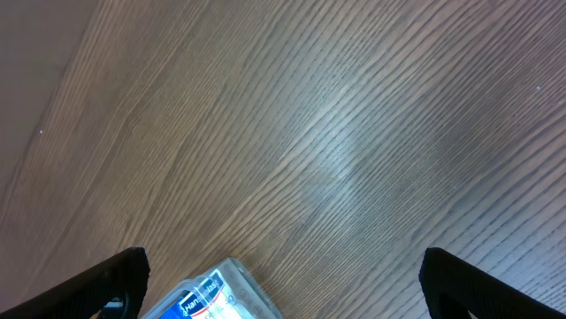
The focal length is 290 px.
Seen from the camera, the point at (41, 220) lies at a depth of 0.523 m.
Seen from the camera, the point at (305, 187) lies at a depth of 0.347 m.
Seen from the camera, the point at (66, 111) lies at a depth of 0.475 m.
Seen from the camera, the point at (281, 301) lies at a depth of 0.371 m.
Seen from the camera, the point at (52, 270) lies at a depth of 0.525 m.
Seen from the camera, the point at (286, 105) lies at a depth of 0.346 m.
